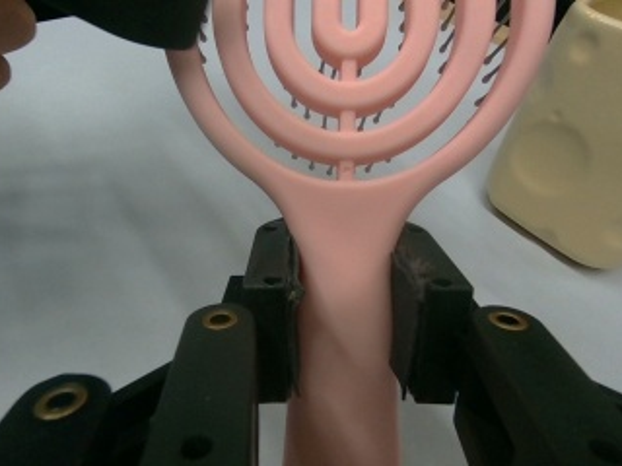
Operator: Can you tell how far the point at (x=428, y=367) is from the camera? [cm] Use a full sentence.
Robot: The distance from the camera to the point at (x=428, y=367) comes out to 7.0cm.
Operator: Depth comparison between the point at (x=469, y=107) and the point at (x=224, y=251): which is farther? Use a full sentence.
Robot: Looking at the point at (x=469, y=107) and the point at (x=224, y=251), the one further back is the point at (x=469, y=107).
Operator: Which has the larger distance to the camera, the point at (x=102, y=70) or the point at (x=461, y=226)? Use a full sentence.
Robot: Seen from the camera, of the point at (x=102, y=70) and the point at (x=461, y=226) the further one is the point at (x=102, y=70).
Operator: Farther one, the point at (x=39, y=96) or the point at (x=304, y=266)? Use a full sentence.
Robot: Of the pair the point at (x=39, y=96) and the point at (x=304, y=266), the one farther out is the point at (x=39, y=96).
Operator: In three-dimensional space, how far apart are the point at (x=102, y=70) and the point at (x=469, y=107)? [cm] Use a full sentence.
Robot: Measured point to point, the point at (x=102, y=70) and the point at (x=469, y=107) are 28.9cm apart.
Operator: I'd like to know the distance between the point at (x=224, y=251) and the point at (x=304, y=266). [cm] Use a full sentence.
Robot: The actual distance between the point at (x=224, y=251) and the point at (x=304, y=266) is close to 14.5cm.
